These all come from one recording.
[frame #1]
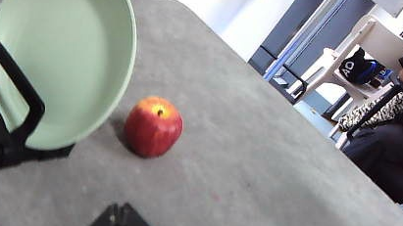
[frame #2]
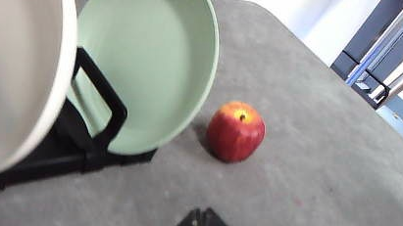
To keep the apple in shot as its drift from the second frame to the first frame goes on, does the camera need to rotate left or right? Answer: left
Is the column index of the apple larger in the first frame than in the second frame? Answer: no
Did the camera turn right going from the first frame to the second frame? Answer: no
